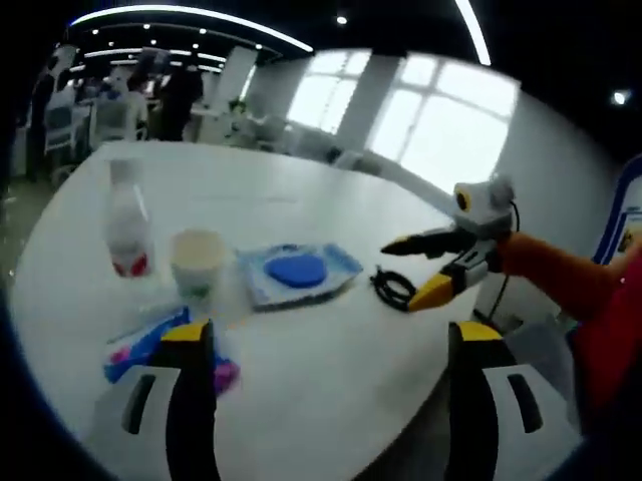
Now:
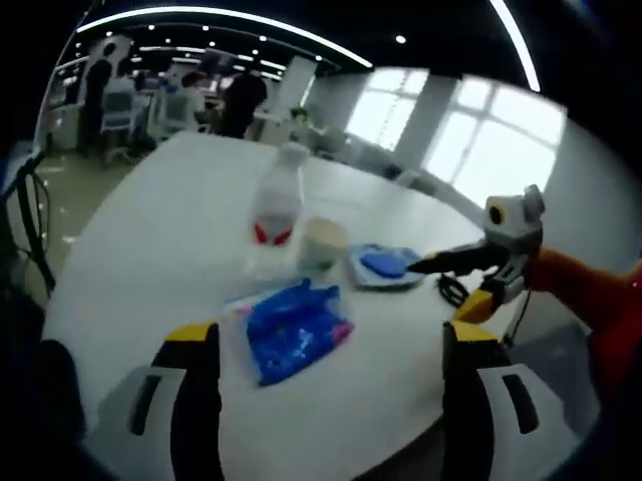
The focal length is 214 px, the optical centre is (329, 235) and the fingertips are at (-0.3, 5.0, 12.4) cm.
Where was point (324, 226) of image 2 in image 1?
[193, 244]
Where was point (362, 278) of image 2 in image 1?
[263, 295]
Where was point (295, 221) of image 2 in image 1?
[150, 247]
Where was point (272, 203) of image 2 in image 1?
[115, 231]
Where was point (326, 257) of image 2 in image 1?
[198, 281]
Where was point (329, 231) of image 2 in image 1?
[198, 249]
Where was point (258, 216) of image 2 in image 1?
[110, 248]
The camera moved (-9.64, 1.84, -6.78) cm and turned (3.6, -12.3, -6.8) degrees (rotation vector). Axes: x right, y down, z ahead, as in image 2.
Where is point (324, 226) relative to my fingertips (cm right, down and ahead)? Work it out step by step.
Same point in image 1: (193, 244)
Lens distortion: too large to triangulate
Depth by eye ~ 29.7 cm
Right of the camera = (x - centre x) * depth / focal length = (324 - 329) * 29.7 / 214 = -0.7 cm
Down from the camera = (y - centre y) * depth / focal length = (226 - 235) * 29.7 / 214 = -1.2 cm
From the fingertips = (right, down, depth) - fingertips = (-0.7, -1.2, 29.7) - (-0.3, 5.0, 12.4) = (-0.4, -6.2, 17.3) cm
Between the fingers? no
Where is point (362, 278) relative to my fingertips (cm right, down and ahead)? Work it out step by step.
Same point in image 1: (263, 295)
Lens distortion: too large to triangulate
Depth by eye ~ 35.0 cm
Right of the camera = (x - centre x) * depth / focal length = (362 - 329) * 35.0 / 214 = 5.4 cm
Down from the camera = (y - centre y) * depth / focal length = (278 - 235) * 35.0 / 214 = 7.0 cm
From the fingertips = (right, down, depth) - fingertips = (5.4, 7.0, 35.0) - (-0.3, 5.0, 12.4) = (5.7, 2.0, 22.6) cm
Between the fingers? no
